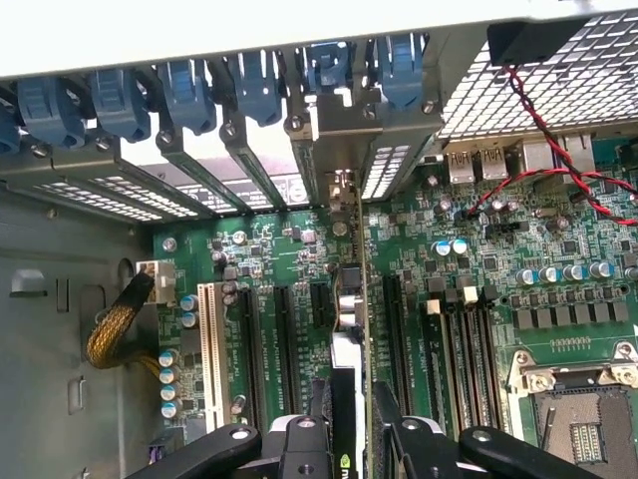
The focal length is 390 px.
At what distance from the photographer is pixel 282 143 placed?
0.131m

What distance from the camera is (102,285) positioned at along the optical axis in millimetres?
191

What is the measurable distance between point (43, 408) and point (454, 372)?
7.53 inches

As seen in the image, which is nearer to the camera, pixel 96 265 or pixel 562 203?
pixel 96 265

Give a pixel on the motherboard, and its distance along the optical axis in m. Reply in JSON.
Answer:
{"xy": [300, 254], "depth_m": 0.227}

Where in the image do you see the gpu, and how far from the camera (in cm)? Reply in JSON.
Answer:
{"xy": [349, 300], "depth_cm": 16.3}

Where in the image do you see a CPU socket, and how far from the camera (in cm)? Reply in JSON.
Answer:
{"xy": [588, 424], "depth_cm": 21.0}

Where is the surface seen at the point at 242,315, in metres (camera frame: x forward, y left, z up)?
(0.222, 0.043, -0.041)

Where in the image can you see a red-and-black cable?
[573, 174]

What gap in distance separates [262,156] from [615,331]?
21.5 centimetres

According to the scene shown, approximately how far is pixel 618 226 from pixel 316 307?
0.585ft

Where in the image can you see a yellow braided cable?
(115, 330)

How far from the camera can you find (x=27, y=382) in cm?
14.0

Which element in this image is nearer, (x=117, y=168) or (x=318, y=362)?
(x=117, y=168)

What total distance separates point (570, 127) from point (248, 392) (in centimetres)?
21.8

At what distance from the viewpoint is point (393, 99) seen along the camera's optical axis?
114 millimetres

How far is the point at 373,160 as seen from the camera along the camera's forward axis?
146 millimetres

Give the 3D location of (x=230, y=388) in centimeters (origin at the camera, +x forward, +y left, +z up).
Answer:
(21.9, 4.9, -8.1)

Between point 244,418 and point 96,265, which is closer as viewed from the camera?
point 96,265

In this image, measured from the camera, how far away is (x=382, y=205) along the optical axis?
228 millimetres

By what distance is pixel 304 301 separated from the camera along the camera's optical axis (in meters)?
0.224

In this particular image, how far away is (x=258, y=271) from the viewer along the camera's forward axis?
8.92 inches
